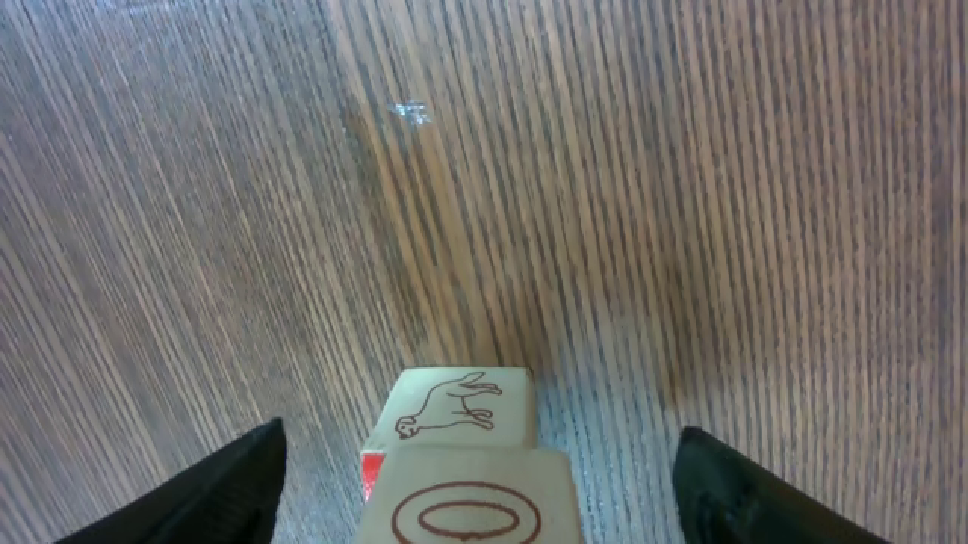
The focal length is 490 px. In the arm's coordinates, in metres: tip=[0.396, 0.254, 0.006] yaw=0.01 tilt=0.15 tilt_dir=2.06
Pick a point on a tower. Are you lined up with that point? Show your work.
Tower: at (465, 484)
Spot straight below the gripper: (484, 401)
Error right in the image ≈ -0.001 m
Error up in the image ≈ 0.010 m, after correcting for the viewing angle (in raw pixels, the point is below the landing spot)
Image right, in the arm's axes = (cos(yaw), sin(yaw)) = (cos(0.01), sin(0.01)) = (1.000, 0.010)
Image up, in the arm's axes = (-sin(yaw), cos(yaw)) = (-0.010, 1.000)
Move = error right * image right + error up * image up = -0.001 * (1.000, 0.010) + 0.010 * (-0.010, 1.000) = (-0.001, 0.010) m
Goal = tip + move = (0.396, 0.254) + (-0.001, 0.010) = (0.395, 0.264) m
Length of the move = sqrt((-0.001)^2 + 0.010^2) = 0.010 m
Lined up (within 0.02 m)? 0.010 < 0.02, so yes
